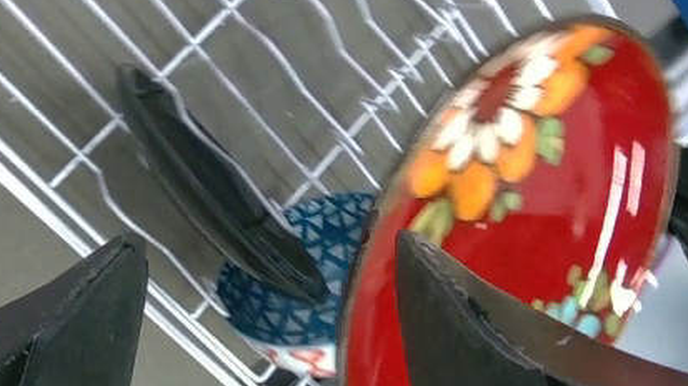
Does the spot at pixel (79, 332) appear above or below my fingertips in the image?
Below

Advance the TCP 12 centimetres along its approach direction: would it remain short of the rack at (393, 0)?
Yes

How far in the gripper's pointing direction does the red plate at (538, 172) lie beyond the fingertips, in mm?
Roughly 50 millimetres

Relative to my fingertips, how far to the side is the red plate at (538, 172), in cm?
8.6 centimetres right

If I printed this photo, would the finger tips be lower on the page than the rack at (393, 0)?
Yes

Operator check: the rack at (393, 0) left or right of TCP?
Right

